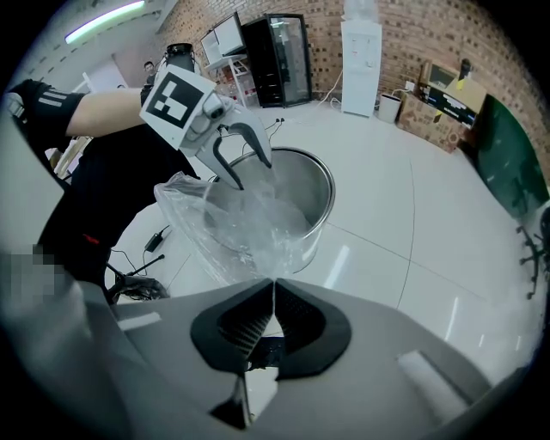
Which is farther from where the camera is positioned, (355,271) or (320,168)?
(355,271)

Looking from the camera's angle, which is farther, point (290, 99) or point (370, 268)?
point (290, 99)

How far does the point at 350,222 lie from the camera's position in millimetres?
464

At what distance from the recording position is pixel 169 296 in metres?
0.439

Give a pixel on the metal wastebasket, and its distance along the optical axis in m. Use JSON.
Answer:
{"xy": [328, 193], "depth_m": 0.203}

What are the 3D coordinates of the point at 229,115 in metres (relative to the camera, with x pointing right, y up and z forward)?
(-0.067, 0.145, 0.155)

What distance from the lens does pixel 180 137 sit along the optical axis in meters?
0.125

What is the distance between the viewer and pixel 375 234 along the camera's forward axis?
418mm

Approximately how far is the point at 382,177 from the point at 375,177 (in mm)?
43

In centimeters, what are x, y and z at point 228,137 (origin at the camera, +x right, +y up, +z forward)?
(-45.6, 76.0, 111.4)

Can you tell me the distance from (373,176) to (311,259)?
52.9 cm

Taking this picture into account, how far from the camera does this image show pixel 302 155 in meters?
0.265

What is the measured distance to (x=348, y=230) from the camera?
448 mm

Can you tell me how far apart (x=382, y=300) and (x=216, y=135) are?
603mm

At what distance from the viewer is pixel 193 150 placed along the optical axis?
16.0 centimetres

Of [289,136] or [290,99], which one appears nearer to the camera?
[289,136]

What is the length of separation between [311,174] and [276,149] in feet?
0.348

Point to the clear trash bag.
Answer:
(250, 224)

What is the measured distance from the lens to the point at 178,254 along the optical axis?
0.545 m
